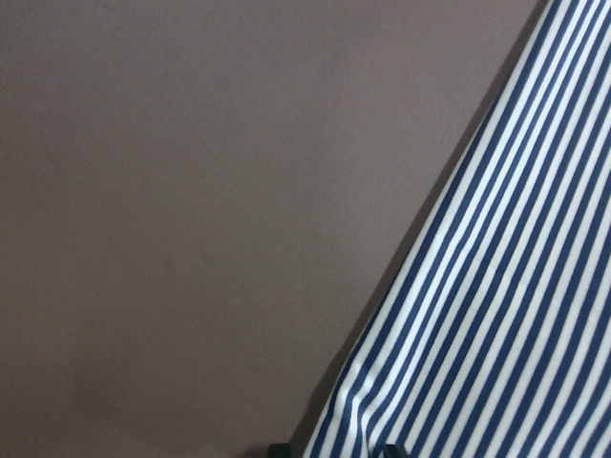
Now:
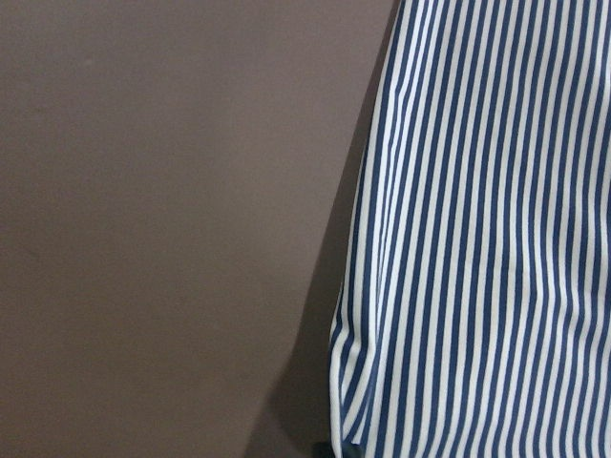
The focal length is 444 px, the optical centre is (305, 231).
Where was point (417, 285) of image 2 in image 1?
[487, 314]
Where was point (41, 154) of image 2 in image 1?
[94, 50]
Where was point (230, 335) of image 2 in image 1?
[250, 311]
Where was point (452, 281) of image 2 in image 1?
[531, 320]
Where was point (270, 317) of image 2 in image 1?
[302, 303]
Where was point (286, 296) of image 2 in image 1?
[327, 284]
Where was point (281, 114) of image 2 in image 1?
[374, 73]
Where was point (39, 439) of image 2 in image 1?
[3, 369]
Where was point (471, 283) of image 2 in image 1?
[552, 329]
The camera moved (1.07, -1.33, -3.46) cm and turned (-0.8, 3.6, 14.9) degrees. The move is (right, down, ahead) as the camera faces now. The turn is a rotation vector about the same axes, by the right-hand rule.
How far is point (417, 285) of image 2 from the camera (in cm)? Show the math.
In image 1: (487, 314)
Lens distortion: small
With the camera's turn undone = (487, 314) rotated by (0.8, -3.6, -14.9) degrees = (469, 261)
Shift in x = 469 − 417 = 52 px
Pixels from centre = 469 − 305 = 164 px
Depth = (focal length × move right − pixels from centre × move ahead) / shift = (444 × 1.07 − 164 × (-3.46)) / 52 = (475.08 − (-567.44)) / 52 = 1042.52 / 52 = 20.0 cm
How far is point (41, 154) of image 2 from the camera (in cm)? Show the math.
In image 1: (94, 50)
Lens distortion: small
With the camera's turn undone = (94, 50) rotated by (0.8, -3.6, -14.9) degrees = (15, 103)
Shift in y = 103 − 154 = -51 px
Pixels from centre = 103 − 231 = -128 px
Depth = (focal length × move down − pixels from centre × move ahead) / shift = (444 × (-1.33) − (-128) × (-3.46)) / (-51) = (-590.52 − 442.88) / (-51) = -1033.4 / (-51) = 20.3 cm
